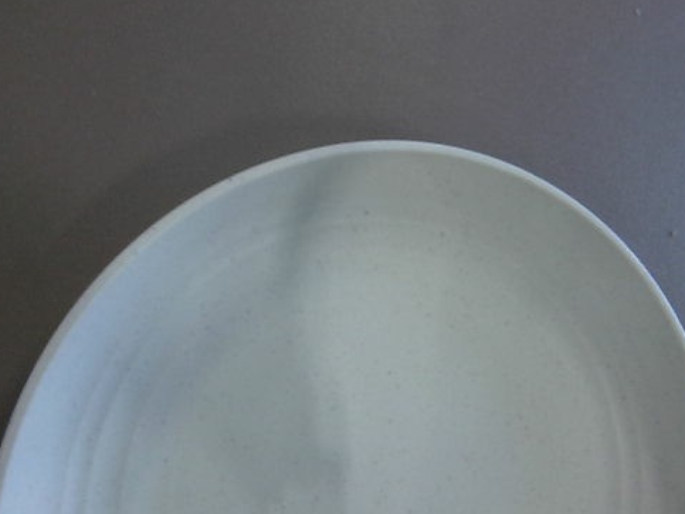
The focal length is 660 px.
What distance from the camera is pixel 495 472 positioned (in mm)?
200

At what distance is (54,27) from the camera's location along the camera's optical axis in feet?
0.590

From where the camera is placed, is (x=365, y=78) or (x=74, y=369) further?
(x=365, y=78)

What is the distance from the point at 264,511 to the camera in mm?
181

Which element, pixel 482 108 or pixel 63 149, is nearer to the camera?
pixel 63 149

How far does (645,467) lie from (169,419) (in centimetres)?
14.7

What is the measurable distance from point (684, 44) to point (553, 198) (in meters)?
0.103

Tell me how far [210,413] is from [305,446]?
2.9 cm

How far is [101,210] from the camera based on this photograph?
0.586 feet

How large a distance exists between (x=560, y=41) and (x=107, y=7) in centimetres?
14.7

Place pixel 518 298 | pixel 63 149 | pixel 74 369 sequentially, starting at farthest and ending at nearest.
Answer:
1. pixel 518 298
2. pixel 63 149
3. pixel 74 369

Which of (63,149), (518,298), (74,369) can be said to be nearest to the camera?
(74,369)

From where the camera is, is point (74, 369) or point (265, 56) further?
point (265, 56)

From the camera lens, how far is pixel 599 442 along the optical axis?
0.683 feet

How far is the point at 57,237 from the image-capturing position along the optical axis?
17.5 centimetres

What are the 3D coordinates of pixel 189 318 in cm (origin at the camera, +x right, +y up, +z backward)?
(-4.0, -1.6, -17.1)

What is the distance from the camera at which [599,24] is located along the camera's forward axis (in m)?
0.231

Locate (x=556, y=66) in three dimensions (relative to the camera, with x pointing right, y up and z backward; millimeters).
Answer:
(73, 65, -224)

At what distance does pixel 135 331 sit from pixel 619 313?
14.2 centimetres

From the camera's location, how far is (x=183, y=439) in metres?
0.175

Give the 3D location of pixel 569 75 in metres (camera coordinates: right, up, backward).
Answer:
(0.078, 0.062, -0.226)

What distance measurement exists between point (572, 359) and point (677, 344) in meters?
0.032

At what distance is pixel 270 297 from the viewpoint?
18.0cm
